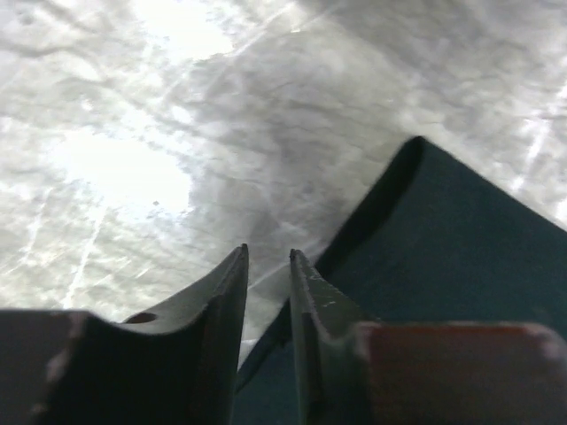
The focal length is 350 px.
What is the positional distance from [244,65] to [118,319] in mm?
132

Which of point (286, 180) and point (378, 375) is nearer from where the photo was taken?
point (378, 375)

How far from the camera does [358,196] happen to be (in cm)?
15.8

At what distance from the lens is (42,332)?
33 millimetres

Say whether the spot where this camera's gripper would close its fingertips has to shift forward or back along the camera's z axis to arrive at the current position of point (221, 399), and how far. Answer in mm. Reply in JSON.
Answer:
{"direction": "back", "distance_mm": 52}

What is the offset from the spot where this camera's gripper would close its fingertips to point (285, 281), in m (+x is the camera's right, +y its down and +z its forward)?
(0.008, 0.015, 0.021)

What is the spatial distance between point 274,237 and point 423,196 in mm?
71

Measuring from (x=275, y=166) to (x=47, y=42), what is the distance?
0.095 m

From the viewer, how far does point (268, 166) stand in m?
0.149

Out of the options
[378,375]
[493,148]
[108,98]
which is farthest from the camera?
[493,148]

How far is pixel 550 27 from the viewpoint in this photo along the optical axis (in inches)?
5.53

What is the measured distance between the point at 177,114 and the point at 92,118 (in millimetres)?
33

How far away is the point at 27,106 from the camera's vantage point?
131 mm

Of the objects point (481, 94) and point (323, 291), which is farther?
point (481, 94)

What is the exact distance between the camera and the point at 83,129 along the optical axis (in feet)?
0.445

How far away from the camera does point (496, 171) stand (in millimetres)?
161

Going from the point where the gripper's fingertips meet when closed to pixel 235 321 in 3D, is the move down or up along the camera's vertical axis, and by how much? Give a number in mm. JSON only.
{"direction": "down", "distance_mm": 20}

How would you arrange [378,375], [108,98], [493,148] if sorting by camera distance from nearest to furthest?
[378,375] → [108,98] → [493,148]

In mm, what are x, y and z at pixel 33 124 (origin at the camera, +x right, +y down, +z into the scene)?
(-97, -35, 133)

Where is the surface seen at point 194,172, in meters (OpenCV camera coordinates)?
(-0.037, -0.018, 0.146)

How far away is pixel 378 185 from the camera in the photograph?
157 millimetres

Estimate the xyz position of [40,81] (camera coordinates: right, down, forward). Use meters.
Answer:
(-0.091, -0.050, 0.128)

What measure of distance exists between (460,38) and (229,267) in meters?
0.128

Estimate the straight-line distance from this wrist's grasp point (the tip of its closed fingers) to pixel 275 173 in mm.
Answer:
36

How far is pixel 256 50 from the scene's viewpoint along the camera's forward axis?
0.433 ft

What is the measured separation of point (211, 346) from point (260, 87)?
3.89 inches

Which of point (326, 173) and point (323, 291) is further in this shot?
point (326, 173)
